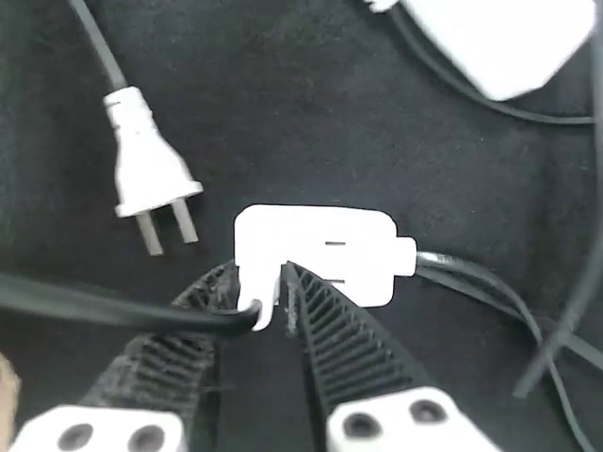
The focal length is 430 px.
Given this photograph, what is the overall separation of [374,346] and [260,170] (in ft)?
0.223

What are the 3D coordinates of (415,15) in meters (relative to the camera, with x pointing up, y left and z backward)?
(0.060, -0.035, -0.127)

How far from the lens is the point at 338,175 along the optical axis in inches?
5.44

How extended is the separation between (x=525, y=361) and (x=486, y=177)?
6.7 cm

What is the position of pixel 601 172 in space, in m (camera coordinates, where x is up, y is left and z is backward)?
(0.015, -0.098, -0.138)

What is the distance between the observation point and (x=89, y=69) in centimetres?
13.2

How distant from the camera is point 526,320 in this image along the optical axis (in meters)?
0.148

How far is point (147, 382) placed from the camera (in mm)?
84

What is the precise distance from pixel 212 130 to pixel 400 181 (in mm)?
62

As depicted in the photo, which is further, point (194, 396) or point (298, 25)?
point (298, 25)

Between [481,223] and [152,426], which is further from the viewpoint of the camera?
[481,223]

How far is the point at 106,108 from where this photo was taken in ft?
0.441

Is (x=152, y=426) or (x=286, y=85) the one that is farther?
(x=286, y=85)

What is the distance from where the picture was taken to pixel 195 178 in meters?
0.138

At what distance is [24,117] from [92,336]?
2.99 inches

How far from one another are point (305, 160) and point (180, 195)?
0.041m

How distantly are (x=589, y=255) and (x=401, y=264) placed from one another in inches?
2.57

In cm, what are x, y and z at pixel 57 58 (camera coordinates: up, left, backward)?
(4.9, 7.3, -13.2)

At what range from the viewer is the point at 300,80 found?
0.434ft

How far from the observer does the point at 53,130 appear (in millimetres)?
136

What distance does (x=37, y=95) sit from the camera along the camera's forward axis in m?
0.134

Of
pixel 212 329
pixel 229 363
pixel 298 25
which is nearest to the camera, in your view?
pixel 212 329

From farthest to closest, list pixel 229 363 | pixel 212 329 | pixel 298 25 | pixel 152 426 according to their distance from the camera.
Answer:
pixel 229 363, pixel 298 25, pixel 212 329, pixel 152 426
